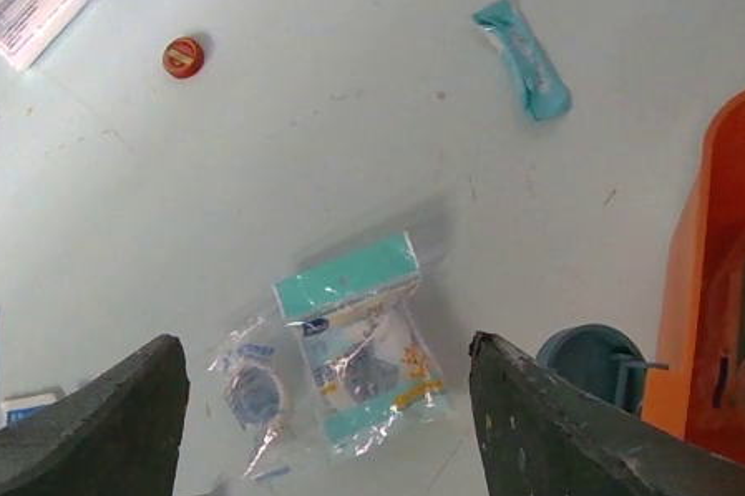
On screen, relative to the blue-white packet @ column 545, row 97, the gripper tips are lower.
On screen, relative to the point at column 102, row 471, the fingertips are higher.
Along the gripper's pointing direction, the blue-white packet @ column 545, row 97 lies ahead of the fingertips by 217 mm.
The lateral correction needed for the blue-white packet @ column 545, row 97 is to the right.
